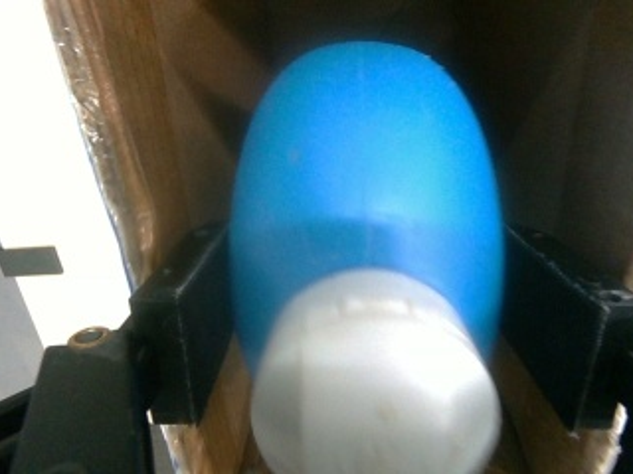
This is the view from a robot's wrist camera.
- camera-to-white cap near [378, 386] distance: 0.044 m
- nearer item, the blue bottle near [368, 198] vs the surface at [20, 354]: the blue bottle near [368, 198]
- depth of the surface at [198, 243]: 0.080 m
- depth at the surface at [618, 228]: 0.071 m
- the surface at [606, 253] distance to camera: 0.074 m
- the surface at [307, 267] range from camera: 0.066 m
